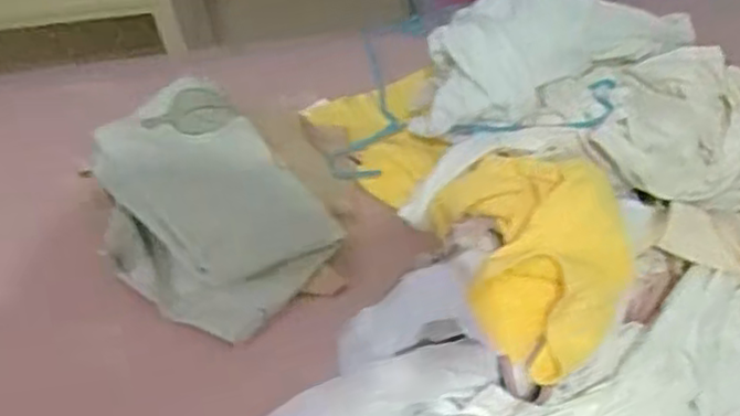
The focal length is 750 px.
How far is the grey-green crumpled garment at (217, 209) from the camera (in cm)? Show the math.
Endpoints: (111, 121), (279, 311)
True size ≈ 26.1 cm
Size in the image = √((279 - 111)² + (311 - 121)²) = 254 px
Depth = focal length × true size / size in the image = 750 × 26.1 / 254 = 77.1 cm
